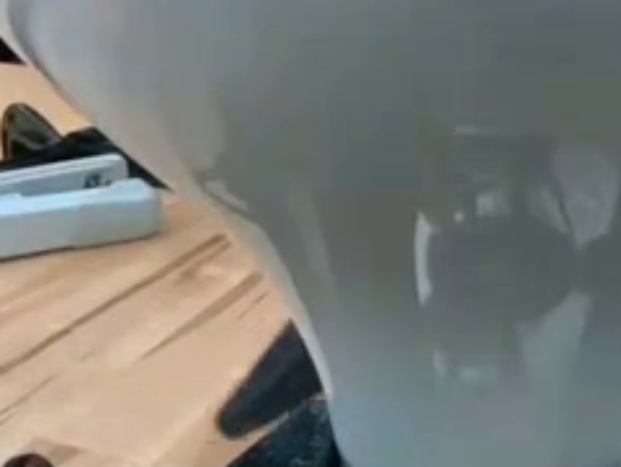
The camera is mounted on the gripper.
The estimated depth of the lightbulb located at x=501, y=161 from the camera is 0.059 m.
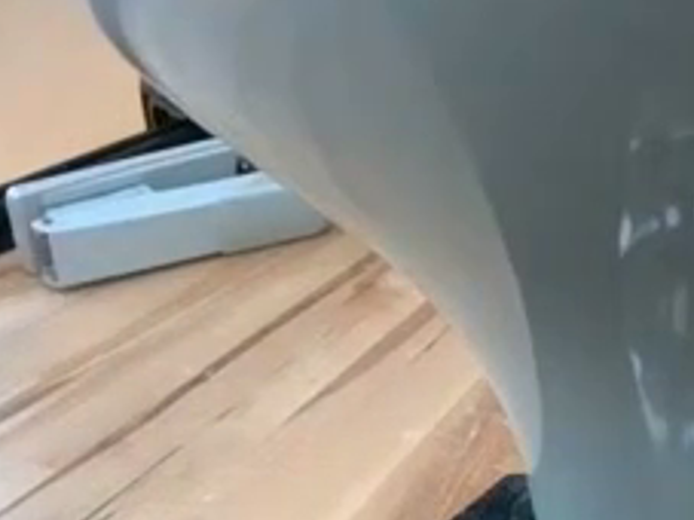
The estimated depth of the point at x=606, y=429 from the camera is 0.072 m.
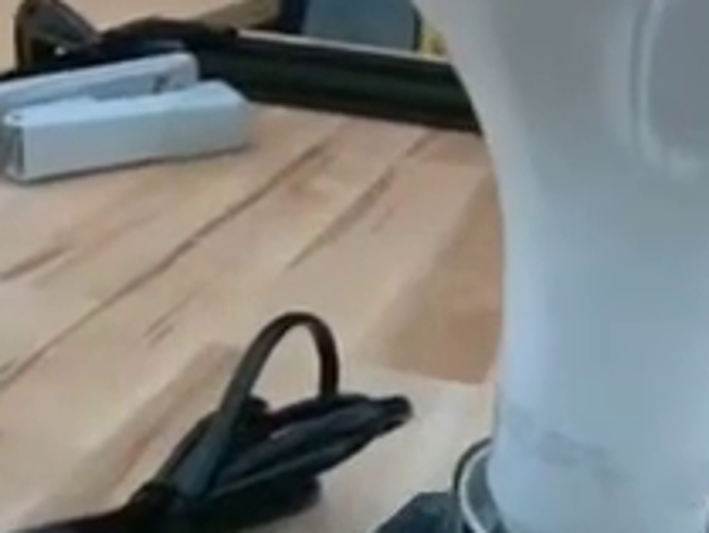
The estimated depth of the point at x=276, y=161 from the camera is 0.534 m.
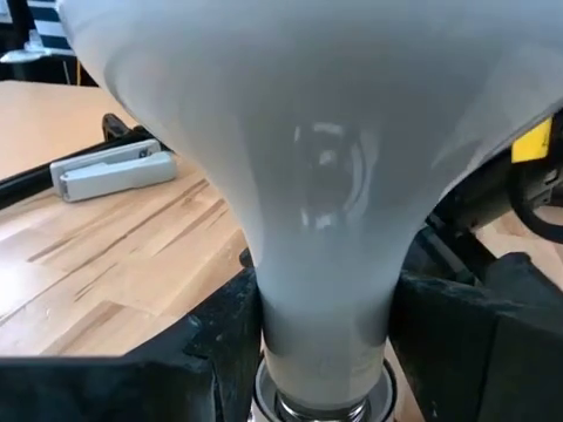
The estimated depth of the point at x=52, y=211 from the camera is 0.361 m.
